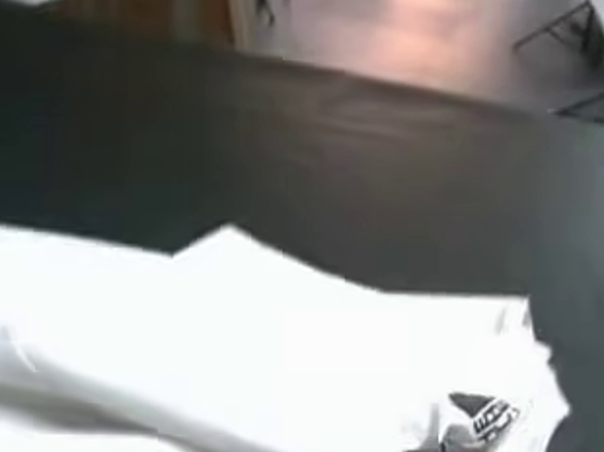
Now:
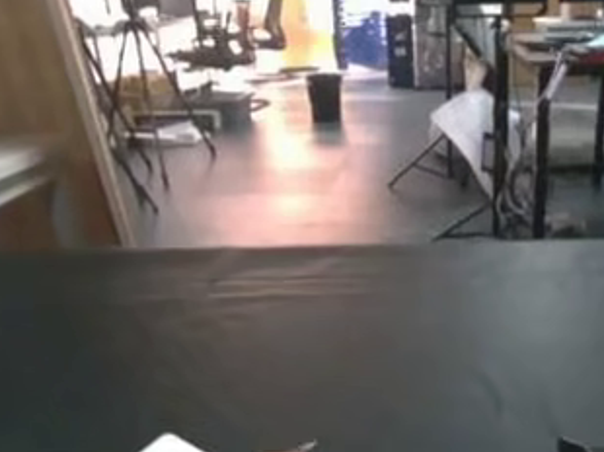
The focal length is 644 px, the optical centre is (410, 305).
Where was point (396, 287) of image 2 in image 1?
[513, 155]
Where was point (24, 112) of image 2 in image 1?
out of view
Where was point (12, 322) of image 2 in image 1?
[118, 101]
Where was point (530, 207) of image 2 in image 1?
out of view
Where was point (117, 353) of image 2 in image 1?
[215, 157]
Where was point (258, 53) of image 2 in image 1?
out of view
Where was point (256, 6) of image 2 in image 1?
out of view
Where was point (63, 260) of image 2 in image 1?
[176, 47]
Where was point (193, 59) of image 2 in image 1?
out of view
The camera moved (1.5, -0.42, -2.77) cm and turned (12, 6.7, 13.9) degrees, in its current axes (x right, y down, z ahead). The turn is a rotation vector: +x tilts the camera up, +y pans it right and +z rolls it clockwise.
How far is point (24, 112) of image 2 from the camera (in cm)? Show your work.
Match in image 1: out of view, so can't triangulate
Depth ≈ 133.2 cm
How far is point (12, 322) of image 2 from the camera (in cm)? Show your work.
Match in image 1: (118, 101)
Lens distortion: small
Corrected for the turn = (118, 101) rotated by (-12, -6.7, -13.9) degrees = (7, 319)
Shift in x = 7 - 12 = -5 px, too small to triangulate
Depth ≈ 50.8 cm
